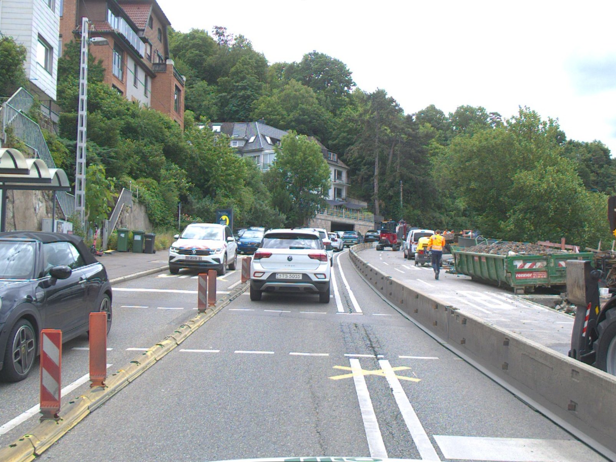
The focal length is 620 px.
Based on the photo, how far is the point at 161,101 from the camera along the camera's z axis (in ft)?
197

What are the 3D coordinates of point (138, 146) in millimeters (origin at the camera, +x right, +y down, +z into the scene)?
(-11350, -5390, 41337)

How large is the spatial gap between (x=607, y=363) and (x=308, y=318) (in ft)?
20.2

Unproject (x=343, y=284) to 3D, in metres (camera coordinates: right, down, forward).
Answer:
(1.03, 1.51, 18.36)

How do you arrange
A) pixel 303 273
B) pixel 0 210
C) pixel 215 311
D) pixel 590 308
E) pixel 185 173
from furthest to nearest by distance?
pixel 185 173
pixel 0 210
pixel 303 273
pixel 215 311
pixel 590 308

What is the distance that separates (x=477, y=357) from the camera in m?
7.74

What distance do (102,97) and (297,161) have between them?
33.0m

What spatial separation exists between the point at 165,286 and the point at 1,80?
15.4 metres

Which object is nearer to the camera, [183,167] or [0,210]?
[0,210]

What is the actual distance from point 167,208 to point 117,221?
376 inches

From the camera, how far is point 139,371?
6487mm

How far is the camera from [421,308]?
434 inches

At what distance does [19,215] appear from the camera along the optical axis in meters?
18.6

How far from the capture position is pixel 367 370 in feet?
22.9

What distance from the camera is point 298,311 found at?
40.4 feet

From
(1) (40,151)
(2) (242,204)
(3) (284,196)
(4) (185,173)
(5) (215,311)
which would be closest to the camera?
(5) (215,311)

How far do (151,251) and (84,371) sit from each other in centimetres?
2367

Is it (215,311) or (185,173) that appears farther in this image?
(185,173)

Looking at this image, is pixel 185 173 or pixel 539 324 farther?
pixel 185 173

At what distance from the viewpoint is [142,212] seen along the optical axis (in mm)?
37460

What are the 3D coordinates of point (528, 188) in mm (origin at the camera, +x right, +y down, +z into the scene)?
(12783, -2360, 36148)

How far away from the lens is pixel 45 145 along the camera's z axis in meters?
21.1

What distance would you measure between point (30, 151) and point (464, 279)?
15.3 metres
